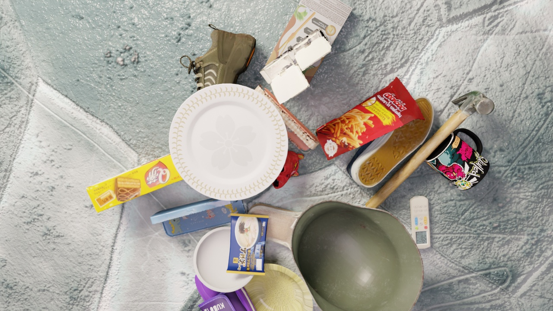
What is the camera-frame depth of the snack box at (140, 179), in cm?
89.3
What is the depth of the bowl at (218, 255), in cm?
93.1
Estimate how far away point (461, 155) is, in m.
0.800
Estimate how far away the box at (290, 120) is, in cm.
86.7
